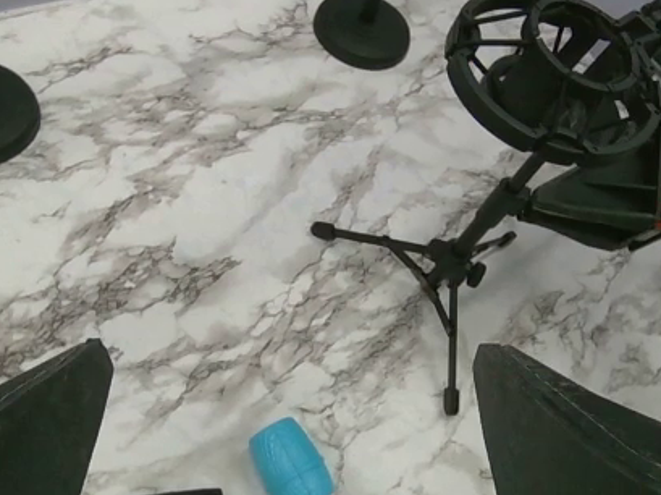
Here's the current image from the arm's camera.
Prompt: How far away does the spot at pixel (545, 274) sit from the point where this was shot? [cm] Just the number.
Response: 61.0

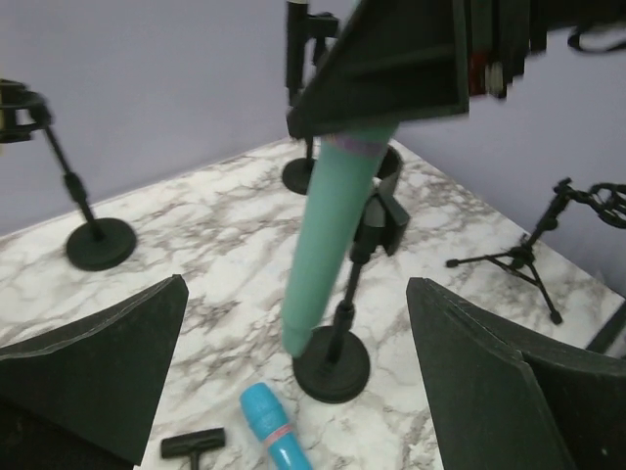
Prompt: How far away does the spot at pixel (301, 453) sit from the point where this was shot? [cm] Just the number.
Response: 42.9

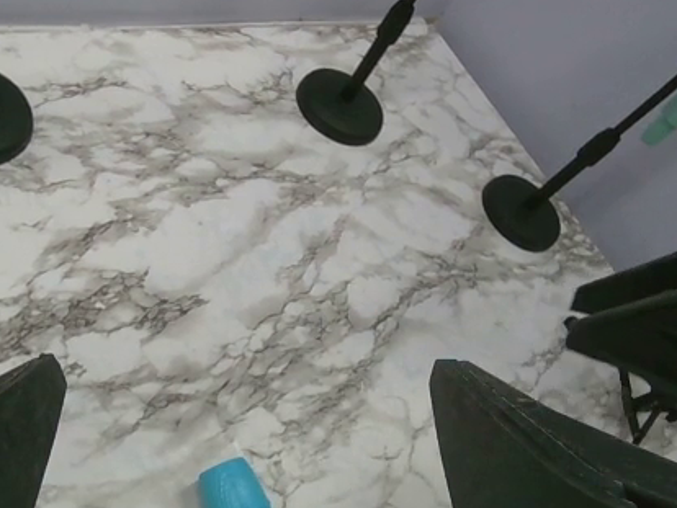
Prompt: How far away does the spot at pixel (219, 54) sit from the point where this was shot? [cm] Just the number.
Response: 72.7

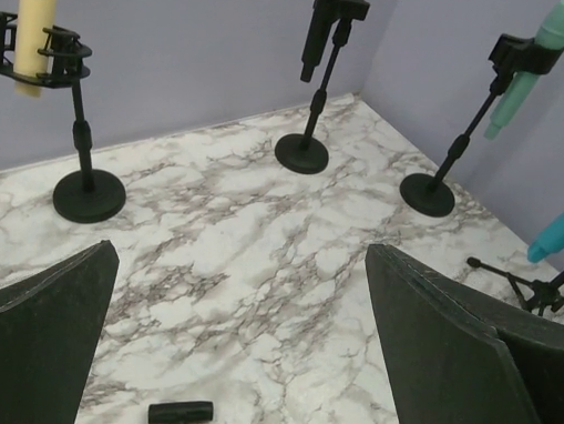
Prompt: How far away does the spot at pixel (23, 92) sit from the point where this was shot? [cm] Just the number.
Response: 43.7

